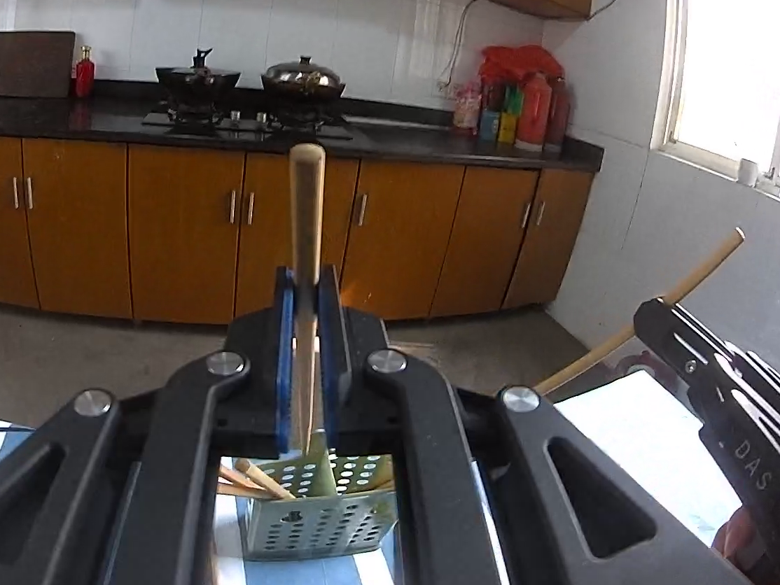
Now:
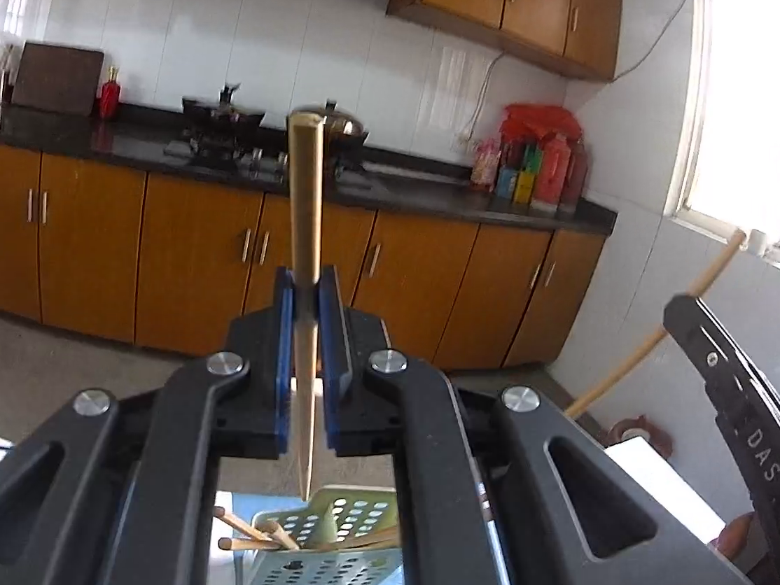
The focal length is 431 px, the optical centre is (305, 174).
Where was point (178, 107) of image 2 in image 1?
[153, 77]
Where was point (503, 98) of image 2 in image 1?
[479, 41]
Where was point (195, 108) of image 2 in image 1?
[169, 76]
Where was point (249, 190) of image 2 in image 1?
[230, 151]
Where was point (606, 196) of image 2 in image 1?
[591, 133]
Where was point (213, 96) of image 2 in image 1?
[187, 63]
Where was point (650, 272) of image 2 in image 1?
[641, 207]
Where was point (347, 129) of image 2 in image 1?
[323, 81]
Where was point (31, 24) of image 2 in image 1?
[0, 15]
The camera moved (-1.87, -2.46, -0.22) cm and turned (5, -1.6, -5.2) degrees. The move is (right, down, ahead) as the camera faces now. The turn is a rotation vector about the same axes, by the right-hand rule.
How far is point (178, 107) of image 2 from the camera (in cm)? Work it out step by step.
Same point in image 1: (153, 77)
Lens distortion: too large to triangulate
Depth by eye ≈ 180.3 cm
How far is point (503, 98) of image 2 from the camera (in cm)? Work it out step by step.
Same point in image 1: (479, 41)
Lens distortion: too large to triangulate
Depth by eye ≈ 200.3 cm
